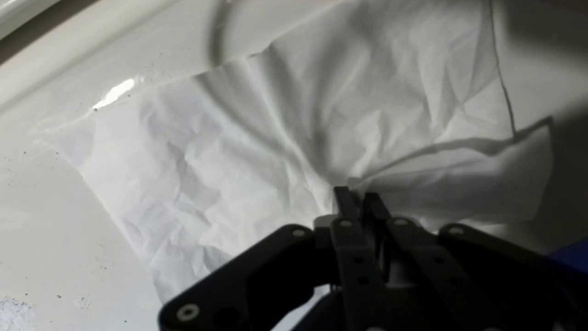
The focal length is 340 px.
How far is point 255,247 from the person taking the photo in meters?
0.111

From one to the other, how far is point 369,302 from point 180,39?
130 mm

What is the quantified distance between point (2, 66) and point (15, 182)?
0.060 m

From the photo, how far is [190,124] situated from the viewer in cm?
16.5

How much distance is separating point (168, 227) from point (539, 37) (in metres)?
0.204

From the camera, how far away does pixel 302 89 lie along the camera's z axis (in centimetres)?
15.8

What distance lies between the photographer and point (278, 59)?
0.153 meters

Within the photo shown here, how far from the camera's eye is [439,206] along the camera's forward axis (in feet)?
0.596

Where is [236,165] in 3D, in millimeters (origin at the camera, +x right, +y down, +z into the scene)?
(-31, -1, 175)

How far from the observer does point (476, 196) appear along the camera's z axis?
0.179m

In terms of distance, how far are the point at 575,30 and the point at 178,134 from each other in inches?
7.32

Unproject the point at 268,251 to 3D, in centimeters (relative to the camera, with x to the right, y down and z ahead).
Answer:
(-0.9, 2.7, 10.8)

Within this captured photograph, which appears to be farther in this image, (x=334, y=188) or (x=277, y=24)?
(x=334, y=188)

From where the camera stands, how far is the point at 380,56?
0.150m

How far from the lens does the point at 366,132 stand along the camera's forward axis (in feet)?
0.543

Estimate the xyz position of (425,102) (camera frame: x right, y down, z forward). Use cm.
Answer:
(6.1, -3.1, 15.9)

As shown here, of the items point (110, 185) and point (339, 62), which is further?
point (110, 185)

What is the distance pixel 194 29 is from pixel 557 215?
213mm

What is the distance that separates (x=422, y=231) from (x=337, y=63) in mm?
81

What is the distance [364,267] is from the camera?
94 mm

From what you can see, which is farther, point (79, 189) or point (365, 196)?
point (79, 189)
